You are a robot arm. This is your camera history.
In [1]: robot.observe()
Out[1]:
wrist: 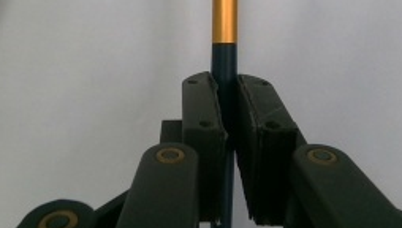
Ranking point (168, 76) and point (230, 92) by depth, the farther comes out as point (168, 76).
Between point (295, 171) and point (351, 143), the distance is 7 centimeters.
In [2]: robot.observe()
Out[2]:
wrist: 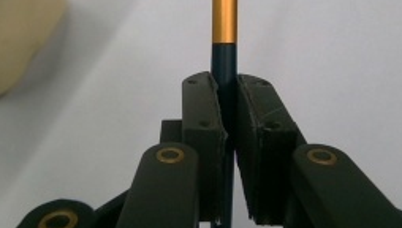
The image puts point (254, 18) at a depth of 21 centimeters.
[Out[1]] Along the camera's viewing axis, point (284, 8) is 13 centimeters out.
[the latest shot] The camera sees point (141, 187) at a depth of 6 centimeters.
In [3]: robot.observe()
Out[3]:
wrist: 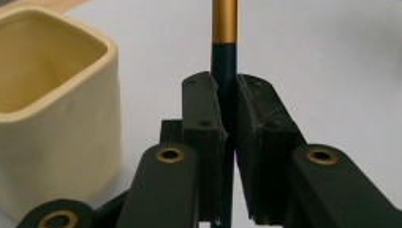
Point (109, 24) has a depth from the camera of 41 centimeters.
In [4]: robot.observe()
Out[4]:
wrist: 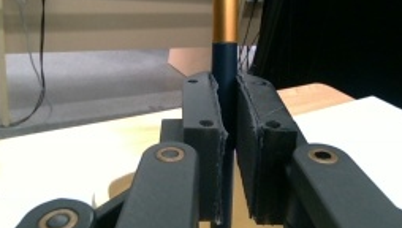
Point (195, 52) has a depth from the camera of 217 centimeters.
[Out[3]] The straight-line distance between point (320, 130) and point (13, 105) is 26 centimeters.
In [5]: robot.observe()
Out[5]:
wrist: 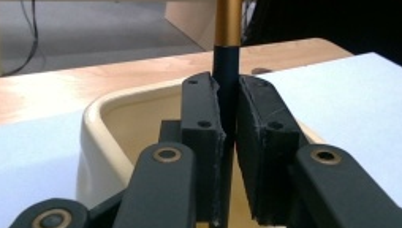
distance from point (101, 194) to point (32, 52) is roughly 172 centimeters
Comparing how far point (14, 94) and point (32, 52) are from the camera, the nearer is point (14, 94).
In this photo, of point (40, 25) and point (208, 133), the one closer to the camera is point (208, 133).
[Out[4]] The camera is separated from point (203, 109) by 9 centimeters.
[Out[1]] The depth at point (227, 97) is 10 centimeters.
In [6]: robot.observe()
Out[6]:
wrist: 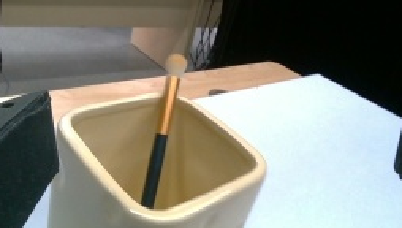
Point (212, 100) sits 47 centimeters from the camera.
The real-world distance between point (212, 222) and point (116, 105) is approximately 8 centimeters.
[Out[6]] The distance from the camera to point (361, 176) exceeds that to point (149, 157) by 18 centimeters.
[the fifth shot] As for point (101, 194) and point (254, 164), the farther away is point (101, 194).
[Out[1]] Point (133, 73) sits 12 centimeters from the camera.
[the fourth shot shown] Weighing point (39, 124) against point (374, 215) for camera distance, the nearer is point (374, 215).
